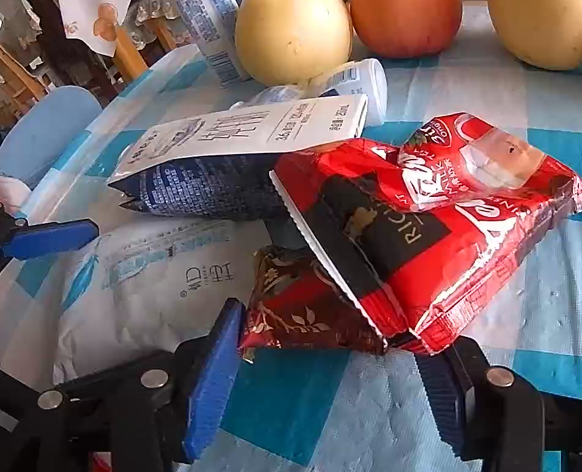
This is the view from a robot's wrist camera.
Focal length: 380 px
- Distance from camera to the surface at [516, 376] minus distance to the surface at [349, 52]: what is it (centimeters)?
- about -15.0 cm
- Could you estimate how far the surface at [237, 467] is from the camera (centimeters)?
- about 11.5 cm
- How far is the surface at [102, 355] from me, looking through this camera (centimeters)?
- about 14.2 cm
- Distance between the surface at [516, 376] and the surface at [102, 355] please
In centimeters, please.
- about 15.2 cm
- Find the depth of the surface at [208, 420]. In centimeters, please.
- about 8.0 cm
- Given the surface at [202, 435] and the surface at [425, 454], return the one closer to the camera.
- the surface at [202, 435]
